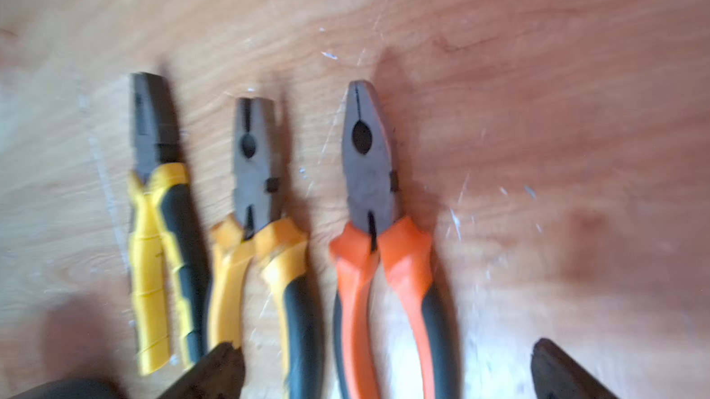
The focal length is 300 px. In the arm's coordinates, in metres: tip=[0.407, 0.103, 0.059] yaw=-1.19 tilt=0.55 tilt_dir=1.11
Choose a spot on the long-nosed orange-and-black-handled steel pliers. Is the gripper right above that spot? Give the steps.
Long-nosed orange-and-black-handled steel pliers: at (382, 237)
Spot straight below the gripper: (410, 318)
Offset right in the picture ~ -0.012 m
Offset up in the picture ~ 0.029 m
Picture right, in the arm's axes = (cos(yaw), sin(yaw)) = (cos(-1.19), sin(-1.19)) = (0.372, -0.928)
Picture up, in the arm's axes = (-sin(yaw), cos(yaw)) = (0.928, 0.372)
Move = offset right * picture right + offset up * picture up = -0.012 * (0.372, -0.928) + 0.029 * (0.928, 0.372) = (0.022, 0.022) m
New position = tip + move = (0.407, 0.103) + (0.022, 0.022) = (0.429, 0.125) m
Length of the move = sqrt(0.022**2 + 0.022**2) = 0.031 m
Lined up (within 0.02 m)? 0.031 >= 0.02, so no
